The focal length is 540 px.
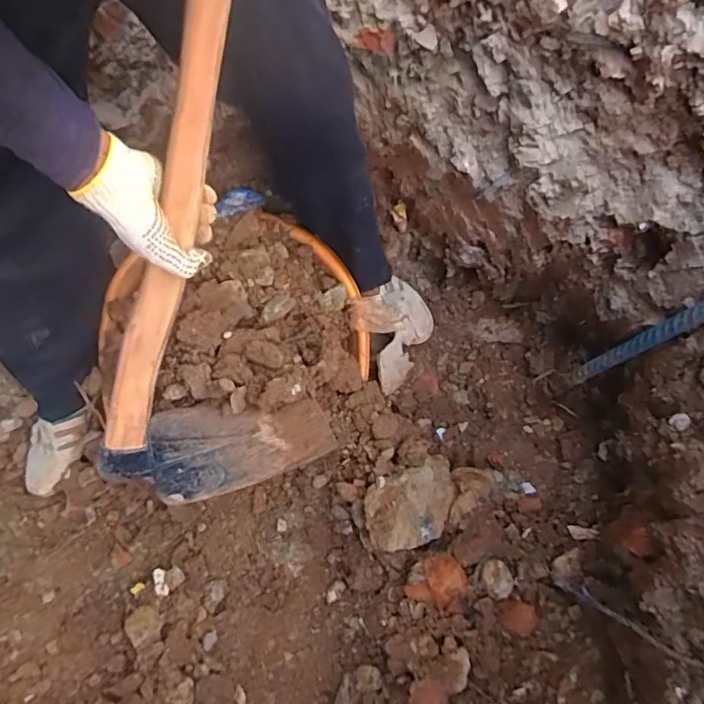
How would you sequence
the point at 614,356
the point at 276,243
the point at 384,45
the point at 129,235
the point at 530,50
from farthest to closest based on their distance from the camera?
the point at 276,243 > the point at 614,356 > the point at 384,45 > the point at 530,50 > the point at 129,235

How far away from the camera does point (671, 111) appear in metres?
0.611

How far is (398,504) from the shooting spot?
2.695 ft

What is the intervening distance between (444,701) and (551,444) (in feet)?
1.475

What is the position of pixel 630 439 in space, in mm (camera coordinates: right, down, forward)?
(396, 125, 775)

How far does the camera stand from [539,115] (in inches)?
27.09

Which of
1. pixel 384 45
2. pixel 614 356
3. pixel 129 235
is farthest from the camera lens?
pixel 614 356

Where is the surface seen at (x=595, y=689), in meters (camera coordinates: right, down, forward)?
(0.315, 0.436, 0.705)

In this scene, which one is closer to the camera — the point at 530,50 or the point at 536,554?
the point at 530,50

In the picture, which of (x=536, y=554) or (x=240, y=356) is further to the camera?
(x=536, y=554)

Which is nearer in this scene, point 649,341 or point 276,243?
point 649,341

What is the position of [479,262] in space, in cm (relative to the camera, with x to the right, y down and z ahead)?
(21.5, -15.0, 91.4)

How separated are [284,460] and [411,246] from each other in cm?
51.2

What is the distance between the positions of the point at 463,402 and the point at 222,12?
745mm

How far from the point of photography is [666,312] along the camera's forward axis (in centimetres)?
72.8

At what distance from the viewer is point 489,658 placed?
0.768 meters

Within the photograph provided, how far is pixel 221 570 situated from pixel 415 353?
1.672 feet

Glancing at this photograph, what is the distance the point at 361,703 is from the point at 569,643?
32.0 cm

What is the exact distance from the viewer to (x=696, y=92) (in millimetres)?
570

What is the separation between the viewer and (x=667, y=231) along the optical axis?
0.677 m

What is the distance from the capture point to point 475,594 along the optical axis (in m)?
0.794

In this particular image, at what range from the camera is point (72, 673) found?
828 millimetres

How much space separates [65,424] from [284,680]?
0.538 metres
